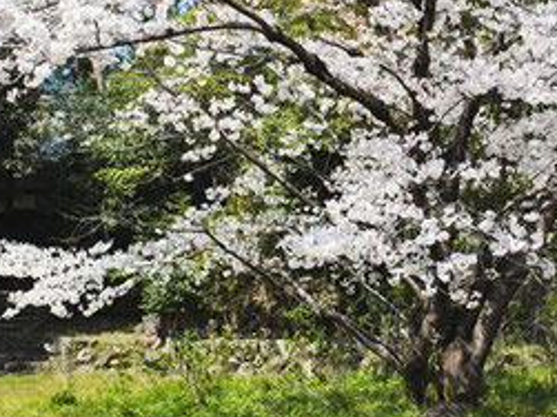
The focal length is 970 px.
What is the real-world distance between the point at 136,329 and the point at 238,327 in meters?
2.75

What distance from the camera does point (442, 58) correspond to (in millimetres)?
6952

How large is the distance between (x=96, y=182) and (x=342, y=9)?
10.2 meters

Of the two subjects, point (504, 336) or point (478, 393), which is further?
point (504, 336)

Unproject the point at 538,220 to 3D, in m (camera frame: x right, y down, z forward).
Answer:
(1.96, 0.10, 7.19)

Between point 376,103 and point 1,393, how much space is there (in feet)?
28.2

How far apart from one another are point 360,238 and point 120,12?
7.38 feet

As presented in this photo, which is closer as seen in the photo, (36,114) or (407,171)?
(407,171)

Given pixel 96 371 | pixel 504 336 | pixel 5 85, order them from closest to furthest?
pixel 5 85 < pixel 504 336 < pixel 96 371

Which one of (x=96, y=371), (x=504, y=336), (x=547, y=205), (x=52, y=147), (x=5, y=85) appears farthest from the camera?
(x=52, y=147)

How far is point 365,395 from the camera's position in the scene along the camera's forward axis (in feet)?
30.3

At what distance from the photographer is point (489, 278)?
7.40 metres

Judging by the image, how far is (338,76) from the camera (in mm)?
7805

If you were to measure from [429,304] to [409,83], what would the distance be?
6.25ft

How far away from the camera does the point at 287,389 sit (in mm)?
10054

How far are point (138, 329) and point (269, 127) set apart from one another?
588 cm

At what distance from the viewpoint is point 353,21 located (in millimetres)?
9221

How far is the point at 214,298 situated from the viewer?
50.8 ft

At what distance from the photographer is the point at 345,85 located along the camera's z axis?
24.4ft

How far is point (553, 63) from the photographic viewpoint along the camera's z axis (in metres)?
6.17

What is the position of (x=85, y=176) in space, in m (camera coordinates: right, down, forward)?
(-3.66, -0.65, 19.23)

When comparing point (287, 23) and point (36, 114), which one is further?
point (36, 114)

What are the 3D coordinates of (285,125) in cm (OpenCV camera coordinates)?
(10, -109, 1266)
